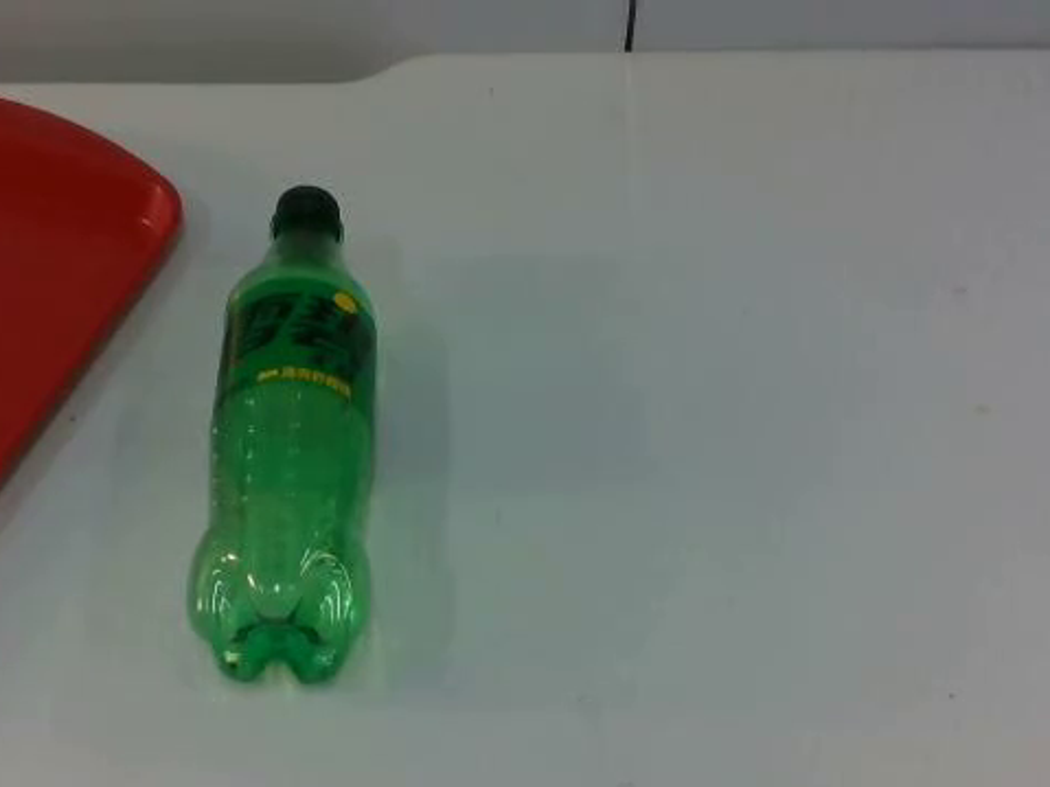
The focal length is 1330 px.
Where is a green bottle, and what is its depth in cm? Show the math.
Position in the image: (281, 586)
Endpoints: (210, 431), (370, 435)
Size in the image = √((370 - 210)² + (435 - 431)²) = 160 px
Actual size ≈ 5.8 cm
Depth = focal length × actual size / size in the image = 1330 × 5.8 / 160 = 48.2 cm
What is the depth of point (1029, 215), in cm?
62.6
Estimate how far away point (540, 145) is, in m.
0.672
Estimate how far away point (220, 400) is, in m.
0.497
